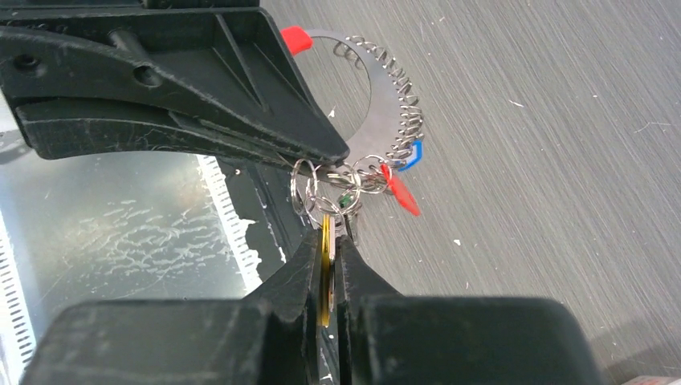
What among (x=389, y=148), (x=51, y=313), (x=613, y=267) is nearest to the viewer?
(x=389, y=148)

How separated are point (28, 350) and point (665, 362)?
94.0cm

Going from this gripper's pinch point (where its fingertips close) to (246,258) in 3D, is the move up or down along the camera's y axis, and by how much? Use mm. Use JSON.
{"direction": "down", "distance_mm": 77}

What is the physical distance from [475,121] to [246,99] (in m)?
0.486

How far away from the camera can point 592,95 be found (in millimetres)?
544

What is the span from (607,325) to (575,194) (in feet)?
0.633

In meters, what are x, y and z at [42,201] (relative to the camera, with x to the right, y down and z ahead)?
(-0.488, 0.008, 0.570)

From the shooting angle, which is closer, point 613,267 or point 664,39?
point 613,267

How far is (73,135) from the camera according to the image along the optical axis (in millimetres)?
135

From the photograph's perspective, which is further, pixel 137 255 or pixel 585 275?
pixel 137 255

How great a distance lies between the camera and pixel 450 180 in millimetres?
538

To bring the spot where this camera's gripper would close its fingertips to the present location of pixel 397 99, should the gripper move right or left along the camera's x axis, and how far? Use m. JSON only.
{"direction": "right", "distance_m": 0.039}

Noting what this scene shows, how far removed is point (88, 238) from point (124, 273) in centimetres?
8.6

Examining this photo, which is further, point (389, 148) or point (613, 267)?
point (613, 267)

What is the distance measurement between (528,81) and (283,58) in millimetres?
531

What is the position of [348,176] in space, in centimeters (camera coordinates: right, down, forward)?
(0.5, -0.9, 15.7)

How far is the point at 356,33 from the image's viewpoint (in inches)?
22.93

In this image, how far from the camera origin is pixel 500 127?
1.789 ft

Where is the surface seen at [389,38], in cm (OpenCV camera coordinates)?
(8.8, -26.5, 57.8)

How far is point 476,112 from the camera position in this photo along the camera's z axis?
0.551 metres

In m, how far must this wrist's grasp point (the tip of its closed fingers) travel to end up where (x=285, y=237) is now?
0.399

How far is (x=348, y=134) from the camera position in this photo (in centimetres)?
55.8

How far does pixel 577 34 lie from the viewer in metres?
0.560

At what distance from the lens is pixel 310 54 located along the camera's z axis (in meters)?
0.582

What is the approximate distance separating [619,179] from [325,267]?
0.605 meters

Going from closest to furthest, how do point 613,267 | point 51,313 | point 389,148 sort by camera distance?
point 389,148 < point 613,267 < point 51,313

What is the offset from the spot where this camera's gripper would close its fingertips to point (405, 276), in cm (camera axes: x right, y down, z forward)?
(10.8, 10.1, 37.2)
